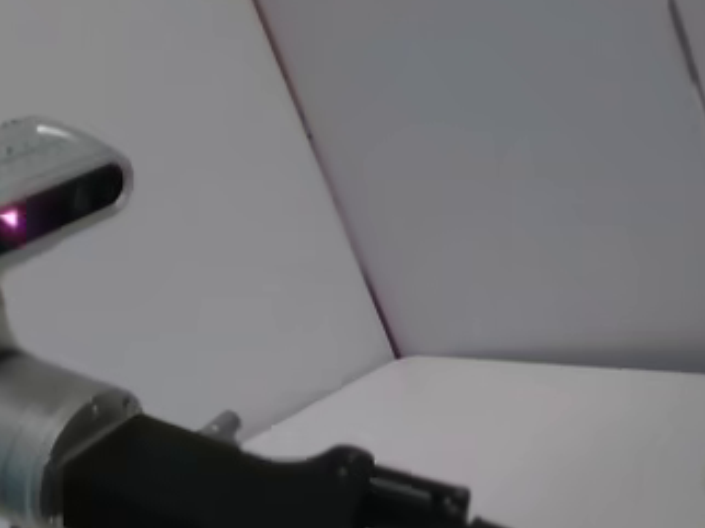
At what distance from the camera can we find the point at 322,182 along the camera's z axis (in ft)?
3.39

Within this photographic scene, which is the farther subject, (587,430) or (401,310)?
(401,310)

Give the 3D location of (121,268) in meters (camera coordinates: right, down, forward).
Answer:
(-0.159, 0.003, 0.949)

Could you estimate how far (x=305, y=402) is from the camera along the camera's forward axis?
40.26 inches

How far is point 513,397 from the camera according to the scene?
85.0 cm

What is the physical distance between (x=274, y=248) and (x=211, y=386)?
113 millimetres

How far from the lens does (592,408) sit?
2.535ft

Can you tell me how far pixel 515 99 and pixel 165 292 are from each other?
0.990ft

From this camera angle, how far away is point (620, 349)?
832mm

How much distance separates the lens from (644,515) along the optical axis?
607 millimetres

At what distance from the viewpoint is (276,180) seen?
1.01 metres

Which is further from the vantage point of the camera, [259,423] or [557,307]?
[259,423]

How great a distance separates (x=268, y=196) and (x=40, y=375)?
548mm

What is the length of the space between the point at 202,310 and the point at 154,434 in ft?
1.73

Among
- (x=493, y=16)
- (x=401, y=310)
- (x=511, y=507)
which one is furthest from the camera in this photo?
(x=401, y=310)

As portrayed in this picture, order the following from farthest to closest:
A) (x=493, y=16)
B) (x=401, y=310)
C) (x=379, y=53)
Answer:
(x=401, y=310), (x=379, y=53), (x=493, y=16)

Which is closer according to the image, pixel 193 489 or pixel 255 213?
pixel 193 489

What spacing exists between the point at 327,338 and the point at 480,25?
1.029ft

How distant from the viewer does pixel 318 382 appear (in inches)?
40.50

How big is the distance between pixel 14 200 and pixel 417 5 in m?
0.47

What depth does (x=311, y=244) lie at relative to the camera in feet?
3.36

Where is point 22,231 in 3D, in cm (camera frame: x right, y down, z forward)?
(-10.5, -1.0, 44.5)

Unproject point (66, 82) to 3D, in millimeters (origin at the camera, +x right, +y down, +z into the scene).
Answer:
(-190, -122, 926)
